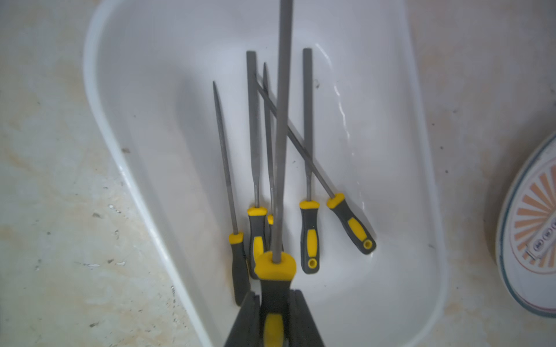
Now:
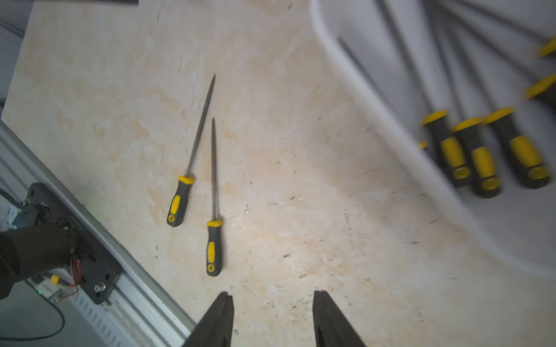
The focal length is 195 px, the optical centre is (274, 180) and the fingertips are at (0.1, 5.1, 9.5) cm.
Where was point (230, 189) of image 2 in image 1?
[11, 235]
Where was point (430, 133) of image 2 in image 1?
[250, 225]
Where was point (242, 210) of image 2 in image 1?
[31, 266]
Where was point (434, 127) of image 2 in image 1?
[252, 221]
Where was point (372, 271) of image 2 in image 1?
[191, 342]
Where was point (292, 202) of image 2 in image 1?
[109, 266]
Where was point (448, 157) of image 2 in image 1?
[254, 252]
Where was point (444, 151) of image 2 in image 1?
[253, 246]
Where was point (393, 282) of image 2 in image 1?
out of view
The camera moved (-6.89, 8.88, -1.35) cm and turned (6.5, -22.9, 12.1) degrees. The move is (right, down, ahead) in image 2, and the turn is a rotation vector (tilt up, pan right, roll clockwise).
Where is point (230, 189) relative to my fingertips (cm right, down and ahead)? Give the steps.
Same point in image 1: (11, 235)
Lens distortion: small
With the camera's turn undone = (11, 235) rotated by (-6.5, 22.9, -12.1) degrees = (166, 272)
Parallax in y = 272 - 189 = 83 px
Pixels from centre = 272 - 180 = 92 px
Depth = (focal length × move down - pixels from centre × move ahead) / parallax = (195 × 8.88 - 92 × (-1.35)) / 83 = (1731.6 - (-124.2)) / 83 = 1855.8 / 83 = 22.4 cm
Right of the camera = (x - centre x) × depth / focal length = (230 - 274) × 22.4 / 195 = -5.1 cm
Down from the camera = (y - centre y) × depth / focal length = (189 - 180) × 22.4 / 195 = 1.0 cm
From the fingertips = (right, down, depth) - fingertips = (-5.1, 1.0, 22.4) - (0.1, 5.1, 9.5) = (-5.2, -4.1, 12.9) cm
Between the fingers? no
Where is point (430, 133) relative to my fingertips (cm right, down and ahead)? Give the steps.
Same point in image 1: (250, 225)
Lens distortion: small
With the camera's turn undone = (250, 225) rotated by (-6.5, 22.9, -12.1) degrees = (343, 247)
Parallax in y = 247 - 133 = 114 px
Pixels from centre = 247 - 180 = 67 px
Depth = (focal length × move down - pixels from centre × move ahead) / parallax = (195 × 8.88 - 67 × (-1.35)) / 114 = (1731.6 - (-90.45)) / 114 = 1822.05 / 114 = 16.0 cm
Right of the camera ≈ 12.9 cm
Down from the camera ≈ -3.6 cm
From the fingertips = (right, down, depth) - fingertips = (12.9, -3.6, 16.0) - (0.1, 5.1, 9.5) = (12.8, -8.7, 6.5) cm
Between the fingers? no
